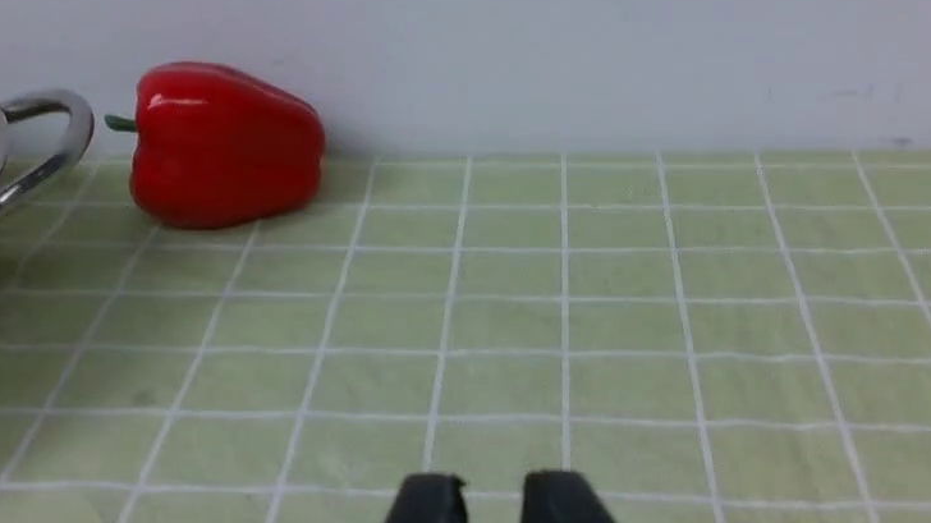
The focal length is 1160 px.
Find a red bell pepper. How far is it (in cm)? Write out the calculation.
Location: (230, 136)
Opposite edges: (137, 145), (324, 145)
Span in pixels = 324 - 137 = 187 px
Actual span ~ 8.5 cm
Depth = focal length * actual span / span in pixels = 1160 * 8.5 / 187 = 52.7 cm
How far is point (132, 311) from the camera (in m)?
0.442
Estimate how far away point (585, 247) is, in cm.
46.9
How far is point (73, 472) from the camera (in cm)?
35.8
